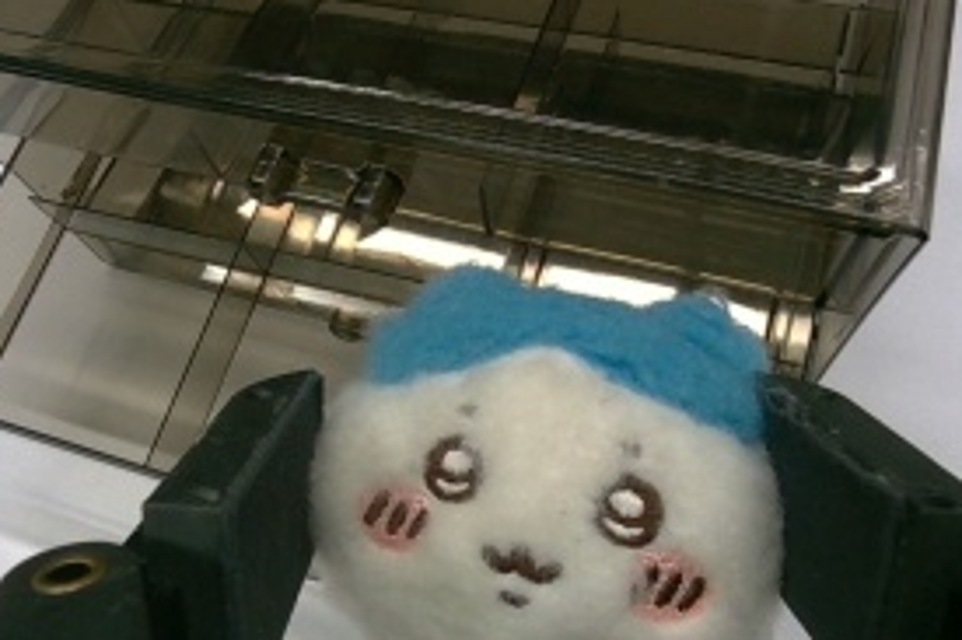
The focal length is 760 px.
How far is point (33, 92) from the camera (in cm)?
18.0
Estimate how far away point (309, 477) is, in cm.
8.8
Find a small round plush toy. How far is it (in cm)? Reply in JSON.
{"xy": [547, 522], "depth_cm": 7.5}
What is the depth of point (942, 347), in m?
0.221
